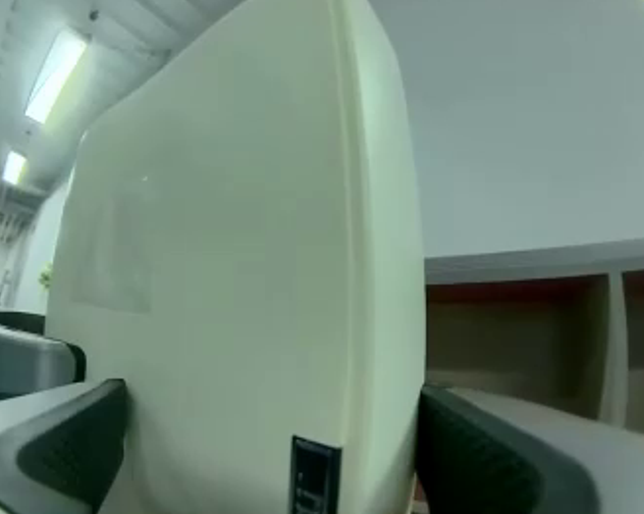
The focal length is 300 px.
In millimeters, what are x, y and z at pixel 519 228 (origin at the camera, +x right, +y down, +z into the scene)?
(278, -35, 390)

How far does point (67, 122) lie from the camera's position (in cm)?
201.1

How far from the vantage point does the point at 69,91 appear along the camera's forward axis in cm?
167.8

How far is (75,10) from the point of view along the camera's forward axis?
1090 mm

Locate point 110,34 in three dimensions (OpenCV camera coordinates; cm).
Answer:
(-133.5, -146.4, 131.1)

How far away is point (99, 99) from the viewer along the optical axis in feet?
5.942

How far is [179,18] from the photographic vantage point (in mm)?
1329

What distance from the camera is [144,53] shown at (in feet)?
4.966

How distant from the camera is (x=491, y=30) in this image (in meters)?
0.474

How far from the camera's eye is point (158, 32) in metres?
1.388

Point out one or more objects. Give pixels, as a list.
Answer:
- slab (246, 375)
